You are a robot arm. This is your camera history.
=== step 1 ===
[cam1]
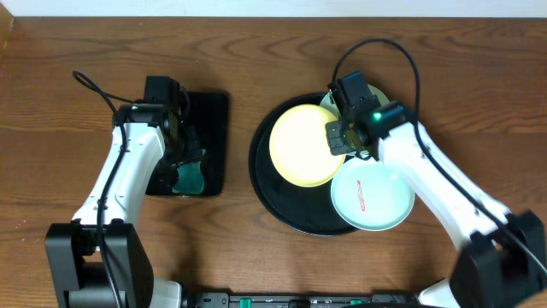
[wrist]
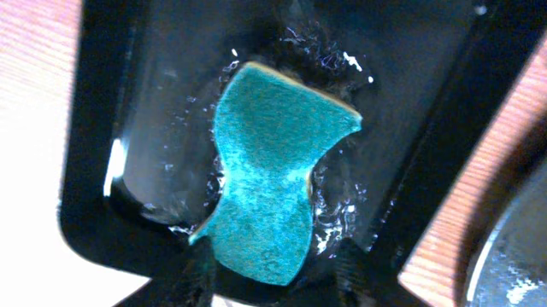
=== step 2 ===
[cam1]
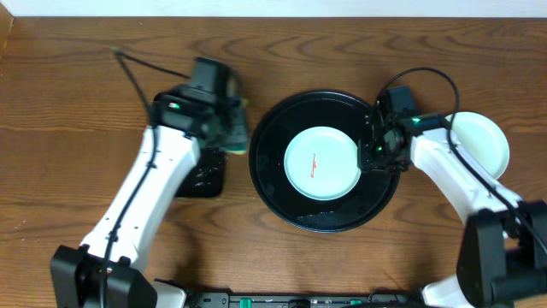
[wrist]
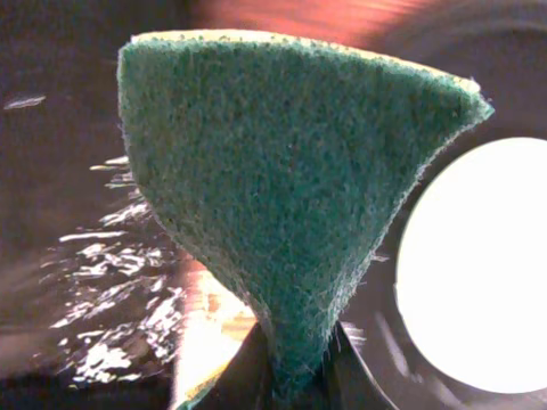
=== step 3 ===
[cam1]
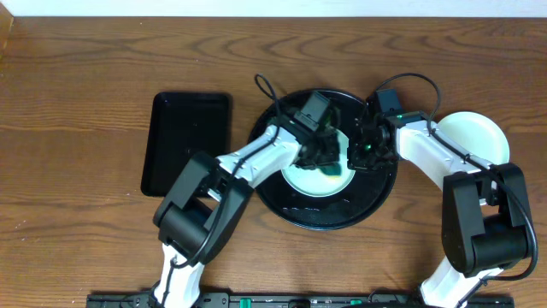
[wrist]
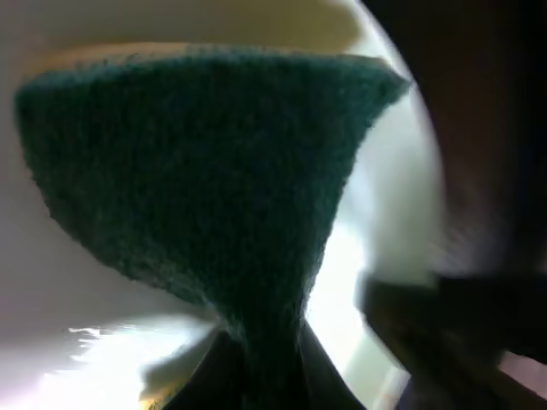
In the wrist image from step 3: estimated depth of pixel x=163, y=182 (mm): 81
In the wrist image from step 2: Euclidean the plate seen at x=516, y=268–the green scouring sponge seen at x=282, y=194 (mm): 290
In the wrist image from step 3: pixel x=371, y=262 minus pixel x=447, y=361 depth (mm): 26
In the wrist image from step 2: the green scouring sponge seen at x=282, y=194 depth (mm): 66
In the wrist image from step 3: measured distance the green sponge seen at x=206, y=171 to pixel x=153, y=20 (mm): 34
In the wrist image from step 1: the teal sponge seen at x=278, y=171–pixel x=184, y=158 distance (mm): 67
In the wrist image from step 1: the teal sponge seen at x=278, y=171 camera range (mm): 141
